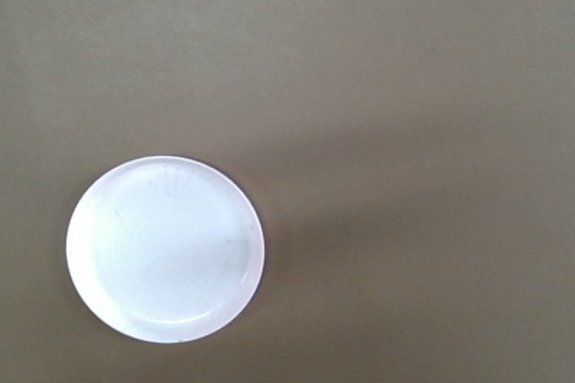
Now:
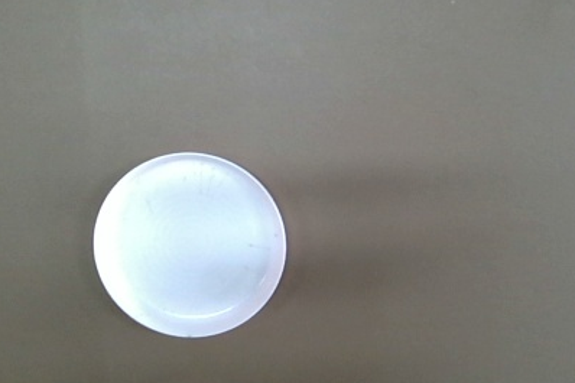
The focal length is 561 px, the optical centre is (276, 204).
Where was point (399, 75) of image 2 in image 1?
[353, 45]
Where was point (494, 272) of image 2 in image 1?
[480, 231]
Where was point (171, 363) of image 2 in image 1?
[167, 369]
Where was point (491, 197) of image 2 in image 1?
[466, 156]
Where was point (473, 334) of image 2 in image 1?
[466, 296]
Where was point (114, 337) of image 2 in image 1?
[106, 352]
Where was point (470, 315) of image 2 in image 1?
[461, 278]
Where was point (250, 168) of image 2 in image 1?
[215, 163]
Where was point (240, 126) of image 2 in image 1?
[198, 121]
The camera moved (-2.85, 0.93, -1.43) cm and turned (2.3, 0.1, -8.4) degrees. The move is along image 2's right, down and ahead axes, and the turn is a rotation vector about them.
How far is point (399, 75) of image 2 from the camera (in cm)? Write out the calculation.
In image 1: (353, 45)
Lens distortion: small
Corrected for the turn = (353, 45) rotated by (-2.3, -0.1, 8.4) degrees = (372, 82)
Disparity in x = 372 − 399 = -27 px
Pixels from centre = 372 − 276 = 96 px
Depth = (focal length × move right − pixels from centre × move ahead) / disparity = (561 × (-2.85) − 96 × (-1.43)) / (-27) = (-1598.85 − (-137.28)) / (-27) = -1461.57 / (-27) = 54.1 cm
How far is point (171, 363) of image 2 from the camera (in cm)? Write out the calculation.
In image 1: (167, 369)
Lens distortion: small
Corrected for the turn = (167, 369) rotated by (-2.3, -0.1, 8.4) degrees = (140, 376)
Disparity in x = 140 − 171 = -31 px
Pixels from centre = 140 − 276 = -136 px
Depth = (focal length × move right − pixels from centre × move ahead) / disparity = (561 × (-2.85) − (-136) × (-1.43)) / (-31) = (-1598.85 − 194.48) / (-31) = -1793.33 / (-31) = 57.8 cm
